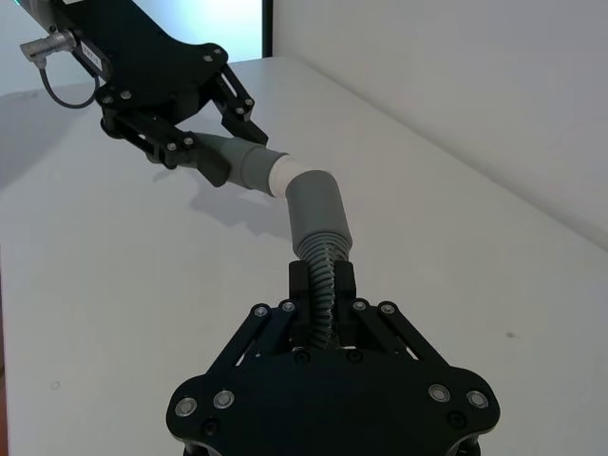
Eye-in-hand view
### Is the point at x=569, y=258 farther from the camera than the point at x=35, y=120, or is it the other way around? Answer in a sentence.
For the point at x=569, y=258 versus the point at x=35, y=120, the deeper object is the point at x=35, y=120.

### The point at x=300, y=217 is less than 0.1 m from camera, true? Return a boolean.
False

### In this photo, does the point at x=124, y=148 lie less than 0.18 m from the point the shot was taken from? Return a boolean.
False

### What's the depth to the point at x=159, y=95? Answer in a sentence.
The picture puts the point at x=159, y=95 at a depth of 0.21 m.

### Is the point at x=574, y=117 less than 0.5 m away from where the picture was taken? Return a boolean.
True

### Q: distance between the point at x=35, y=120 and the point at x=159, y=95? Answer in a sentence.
The estimated distance from the point at x=159, y=95 to the point at x=35, y=120 is 0.40 m.

